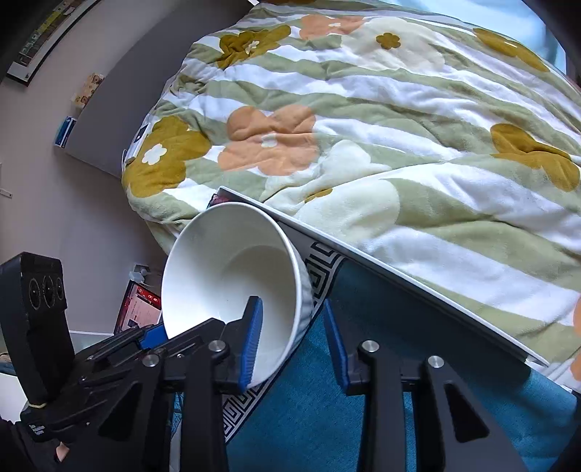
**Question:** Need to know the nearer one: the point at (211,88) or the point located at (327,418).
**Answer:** the point located at (327,418)

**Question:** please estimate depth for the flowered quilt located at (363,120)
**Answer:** around 36.9 cm

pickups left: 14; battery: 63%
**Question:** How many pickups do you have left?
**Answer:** 14 pickups

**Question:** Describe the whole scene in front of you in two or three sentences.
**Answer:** A white cylindrical object, open at the end, lies on its side on a blue surface with a black-and-white patterned border, close to my black gripper fingers. Behind it is a bed with a green, white, yellow and orange flowered cover. Some small items are on the floor to the left, beside a pale wall.

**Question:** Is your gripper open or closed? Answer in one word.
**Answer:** Open

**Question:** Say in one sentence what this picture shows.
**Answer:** A black robot gripper is near a white cup-like object on a blue surface beside a bed with a floral cover.

